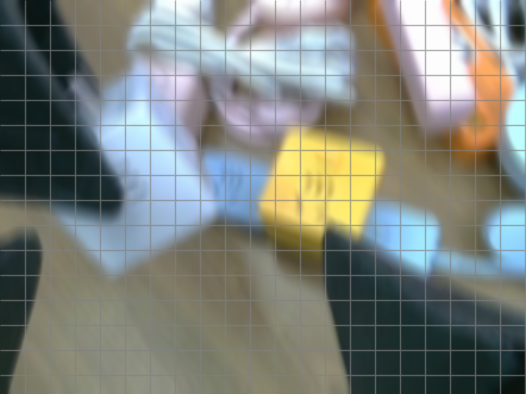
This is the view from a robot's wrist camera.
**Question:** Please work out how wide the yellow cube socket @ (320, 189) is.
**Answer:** 5.9 centimeters

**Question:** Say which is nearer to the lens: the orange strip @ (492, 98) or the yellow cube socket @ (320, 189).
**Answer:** the yellow cube socket

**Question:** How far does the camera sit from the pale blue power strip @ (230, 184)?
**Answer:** 35.7 centimeters

